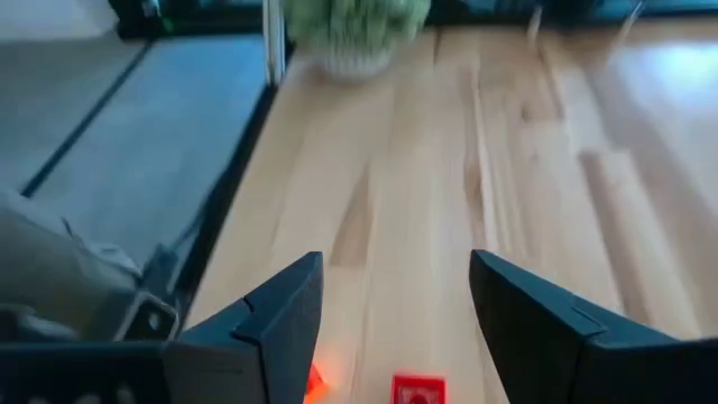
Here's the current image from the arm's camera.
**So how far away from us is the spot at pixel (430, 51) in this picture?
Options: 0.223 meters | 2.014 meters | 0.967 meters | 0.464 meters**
0.464 meters

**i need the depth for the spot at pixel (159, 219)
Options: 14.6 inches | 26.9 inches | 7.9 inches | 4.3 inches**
14.6 inches

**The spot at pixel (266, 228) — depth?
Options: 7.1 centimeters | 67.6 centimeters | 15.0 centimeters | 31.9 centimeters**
31.9 centimeters

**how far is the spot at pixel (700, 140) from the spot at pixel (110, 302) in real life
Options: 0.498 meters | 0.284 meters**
0.498 meters

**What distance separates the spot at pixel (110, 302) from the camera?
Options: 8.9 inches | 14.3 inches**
8.9 inches

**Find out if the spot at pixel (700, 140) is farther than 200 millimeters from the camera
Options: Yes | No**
Yes

